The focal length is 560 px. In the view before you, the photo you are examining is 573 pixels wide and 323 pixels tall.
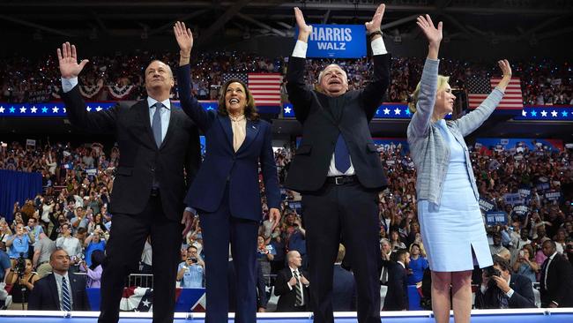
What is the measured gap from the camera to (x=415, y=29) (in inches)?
931

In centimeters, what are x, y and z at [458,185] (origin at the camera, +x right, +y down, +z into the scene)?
(96, 13, 308)

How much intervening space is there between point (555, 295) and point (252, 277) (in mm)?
5068

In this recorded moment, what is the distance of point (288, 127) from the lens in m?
20.3

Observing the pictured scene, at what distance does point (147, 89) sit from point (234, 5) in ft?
53.9

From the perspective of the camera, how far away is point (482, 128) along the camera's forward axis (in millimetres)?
20719

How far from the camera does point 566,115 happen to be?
1961 cm

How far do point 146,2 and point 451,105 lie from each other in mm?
18252

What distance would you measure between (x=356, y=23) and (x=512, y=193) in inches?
410

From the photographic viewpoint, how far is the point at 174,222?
3.15m

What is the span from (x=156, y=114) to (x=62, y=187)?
1319 cm

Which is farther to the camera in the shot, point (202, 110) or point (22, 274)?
point (22, 274)

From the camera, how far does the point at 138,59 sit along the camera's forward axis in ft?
72.4

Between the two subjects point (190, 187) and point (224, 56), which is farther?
point (224, 56)

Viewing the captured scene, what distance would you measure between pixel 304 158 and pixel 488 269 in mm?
4117

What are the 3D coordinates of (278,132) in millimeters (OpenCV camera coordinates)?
(-321, -1099, 21312)

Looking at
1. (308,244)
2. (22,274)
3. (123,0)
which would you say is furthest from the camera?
(123,0)

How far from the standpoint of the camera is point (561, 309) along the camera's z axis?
13.5 feet

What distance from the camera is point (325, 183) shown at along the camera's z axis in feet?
9.89

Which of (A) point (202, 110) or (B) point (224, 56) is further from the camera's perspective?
(B) point (224, 56)

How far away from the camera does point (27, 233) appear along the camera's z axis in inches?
395

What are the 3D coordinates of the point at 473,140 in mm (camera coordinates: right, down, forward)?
(7461, -825, 22125)

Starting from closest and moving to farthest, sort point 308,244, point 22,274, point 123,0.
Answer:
1. point 308,244
2. point 22,274
3. point 123,0
